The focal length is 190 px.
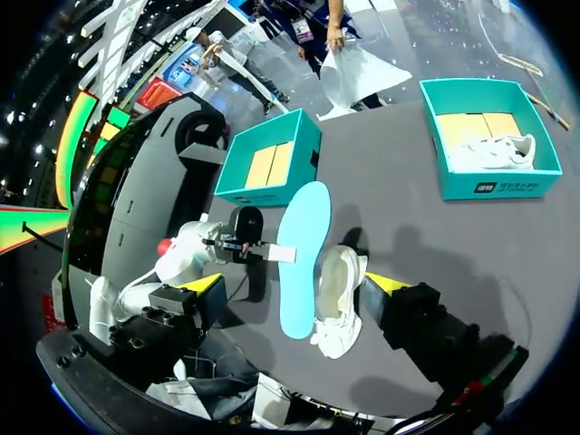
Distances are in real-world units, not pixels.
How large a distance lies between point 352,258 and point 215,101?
16.941 feet

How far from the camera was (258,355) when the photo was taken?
514mm

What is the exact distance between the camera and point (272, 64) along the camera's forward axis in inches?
134.25

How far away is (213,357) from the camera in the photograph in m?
1.60

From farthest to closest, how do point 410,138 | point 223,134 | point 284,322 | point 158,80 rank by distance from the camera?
point 158,80 > point 223,134 > point 410,138 > point 284,322

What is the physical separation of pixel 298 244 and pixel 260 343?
18.87 inches

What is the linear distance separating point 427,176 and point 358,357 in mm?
506

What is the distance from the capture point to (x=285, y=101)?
7.777ft

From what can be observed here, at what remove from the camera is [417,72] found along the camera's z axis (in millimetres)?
1372

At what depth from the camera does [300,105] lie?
2169 millimetres

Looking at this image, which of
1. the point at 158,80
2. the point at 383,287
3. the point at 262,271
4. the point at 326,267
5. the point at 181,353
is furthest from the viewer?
the point at 158,80

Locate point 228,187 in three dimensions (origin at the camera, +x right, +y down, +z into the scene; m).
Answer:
(-0.264, -0.093, 0.768)

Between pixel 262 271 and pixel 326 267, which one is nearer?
pixel 326 267

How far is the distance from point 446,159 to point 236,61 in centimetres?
224.4

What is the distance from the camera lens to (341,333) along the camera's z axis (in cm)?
35.1

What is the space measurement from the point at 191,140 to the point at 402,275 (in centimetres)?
284.9

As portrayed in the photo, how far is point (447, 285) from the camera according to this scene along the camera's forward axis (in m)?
0.31

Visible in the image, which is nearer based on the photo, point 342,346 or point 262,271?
point 342,346

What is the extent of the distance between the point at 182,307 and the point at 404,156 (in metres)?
0.58

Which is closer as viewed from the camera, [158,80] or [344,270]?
[344,270]

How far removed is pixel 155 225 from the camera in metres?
1.96

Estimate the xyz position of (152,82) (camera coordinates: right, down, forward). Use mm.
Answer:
(-4864, -4409, 4246)

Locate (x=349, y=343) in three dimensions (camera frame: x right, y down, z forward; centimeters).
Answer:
(13.4, 31.4, 35.8)
